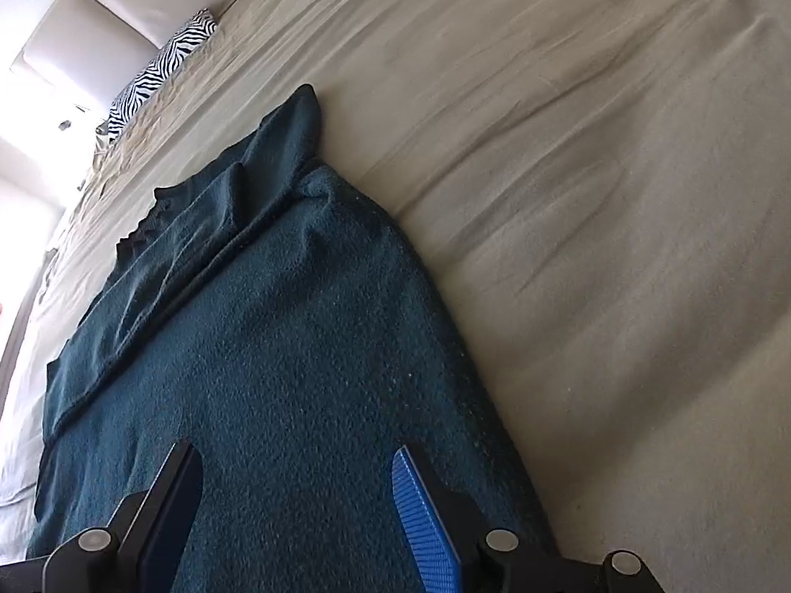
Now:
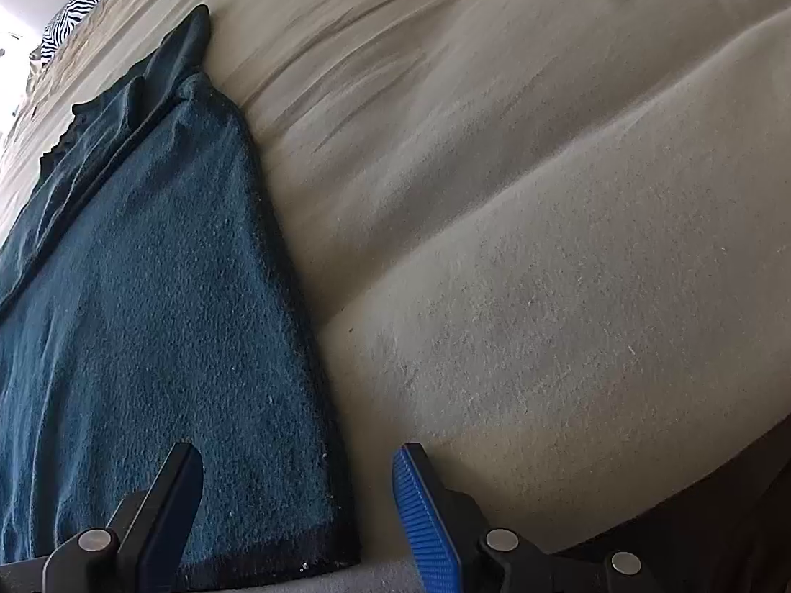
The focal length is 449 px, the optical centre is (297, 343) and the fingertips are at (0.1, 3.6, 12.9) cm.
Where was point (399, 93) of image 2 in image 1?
[611, 220]
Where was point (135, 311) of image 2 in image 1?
[266, 466]
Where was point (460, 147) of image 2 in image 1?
[706, 304]
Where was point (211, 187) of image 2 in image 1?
[373, 322]
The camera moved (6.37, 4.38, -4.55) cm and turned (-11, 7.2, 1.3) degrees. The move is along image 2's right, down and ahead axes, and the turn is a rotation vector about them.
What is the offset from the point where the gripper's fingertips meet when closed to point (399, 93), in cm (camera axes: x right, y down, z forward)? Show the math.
In image 1: (611, 220)
Lens distortion: too large to triangulate
Depth by eye ≈ 20.2 cm
Right of the camera ≈ 5.3 cm
Down from the camera ≈ -13.0 cm
From the fingertips = (right, down, depth) - fingertips = (5.3, -13.0, 20.2) - (0.1, 3.6, 12.9) = (5.2, -16.6, 7.3) cm
Between the fingers? no
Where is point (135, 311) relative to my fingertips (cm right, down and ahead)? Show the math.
In image 1: (266, 466)
Lens distortion: too large to triangulate
Depth by eye ≈ 28.9 cm
Right of the camera ≈ -10.9 cm
Down from the camera ≈ -2.2 cm
From the fingertips = (right, down, depth) - fingertips = (-10.9, -2.2, 28.9) - (0.1, 3.6, 12.9) = (-11.0, -5.8, 16.0) cm
Between the fingers? no
